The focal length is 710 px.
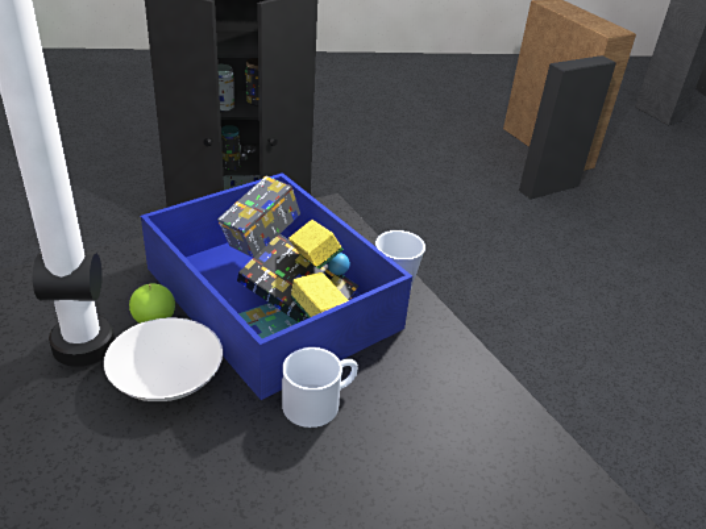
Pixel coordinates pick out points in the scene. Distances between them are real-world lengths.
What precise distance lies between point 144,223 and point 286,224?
251 mm

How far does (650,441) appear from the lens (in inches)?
79.06

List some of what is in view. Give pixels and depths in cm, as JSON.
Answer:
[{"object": "bowl", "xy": [163, 359], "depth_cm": 116.7}, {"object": "sponge", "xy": [315, 294], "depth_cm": 117.5}, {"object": "box", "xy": [260, 216], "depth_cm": 124.7}]

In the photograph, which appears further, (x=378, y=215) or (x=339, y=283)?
(x=378, y=215)

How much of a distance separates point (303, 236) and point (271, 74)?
3.737 ft

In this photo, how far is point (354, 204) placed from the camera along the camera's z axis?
2.910 m

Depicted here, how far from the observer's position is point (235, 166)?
8.492 ft

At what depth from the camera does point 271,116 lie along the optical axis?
7.612 ft

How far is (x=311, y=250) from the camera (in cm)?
120.2

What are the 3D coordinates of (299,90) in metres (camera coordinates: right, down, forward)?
(-0.177, -0.580, 2.373)

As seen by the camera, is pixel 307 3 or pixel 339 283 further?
pixel 307 3

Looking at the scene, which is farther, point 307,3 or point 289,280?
point 307,3

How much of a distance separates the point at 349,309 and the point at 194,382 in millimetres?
270

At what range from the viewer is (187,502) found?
96.5cm

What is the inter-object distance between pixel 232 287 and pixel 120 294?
197 mm

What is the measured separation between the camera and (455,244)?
2.735m

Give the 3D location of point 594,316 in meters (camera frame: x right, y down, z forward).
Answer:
(0.843, 0.181, 2.442)

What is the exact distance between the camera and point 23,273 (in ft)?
4.346
